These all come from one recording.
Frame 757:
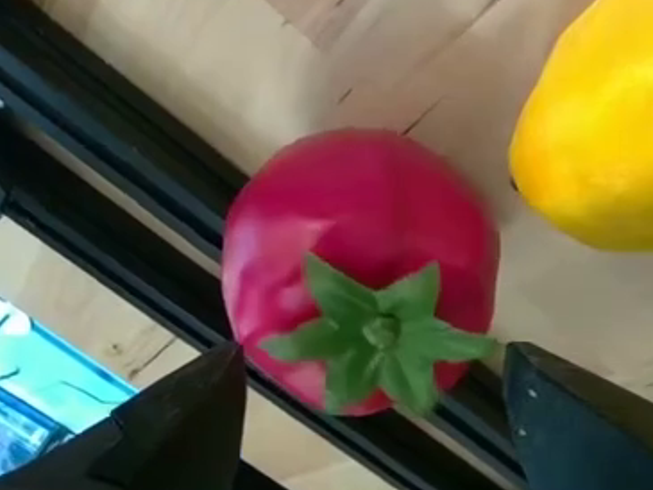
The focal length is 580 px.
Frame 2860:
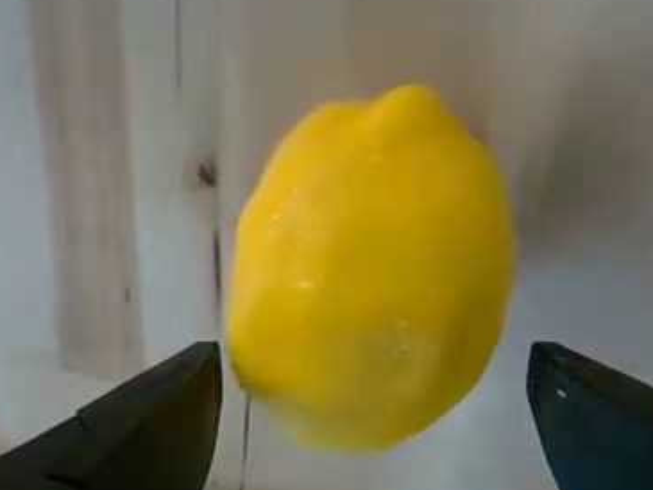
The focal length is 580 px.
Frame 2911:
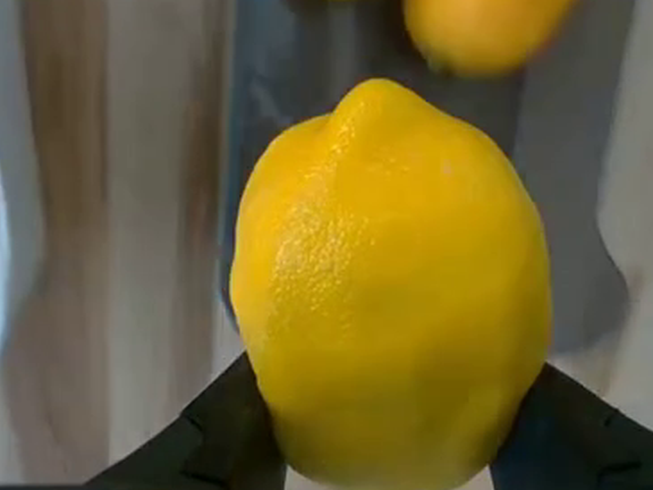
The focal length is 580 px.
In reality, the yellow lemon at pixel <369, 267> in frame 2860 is 4.6 centimeters wide.
